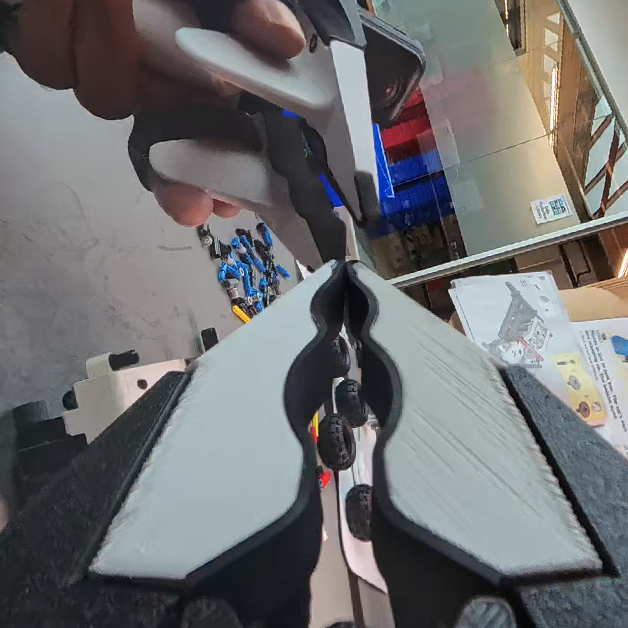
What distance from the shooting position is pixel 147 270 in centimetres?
33.2

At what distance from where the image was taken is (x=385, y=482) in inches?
2.89

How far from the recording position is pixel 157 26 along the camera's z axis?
0.637 ft

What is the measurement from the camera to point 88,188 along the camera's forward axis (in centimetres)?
30.1

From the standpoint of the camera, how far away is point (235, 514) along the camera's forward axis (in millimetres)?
71

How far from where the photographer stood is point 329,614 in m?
0.44

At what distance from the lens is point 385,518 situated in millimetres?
70

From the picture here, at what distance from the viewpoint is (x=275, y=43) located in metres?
0.17

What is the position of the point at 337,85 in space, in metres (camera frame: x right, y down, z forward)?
(0.008, -0.069, 0.163)

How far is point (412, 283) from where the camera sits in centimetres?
436.6

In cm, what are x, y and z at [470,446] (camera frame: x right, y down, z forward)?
(2.4, 2.0, 7.9)

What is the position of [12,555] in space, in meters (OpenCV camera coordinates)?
(-0.036, 0.030, 0.068)
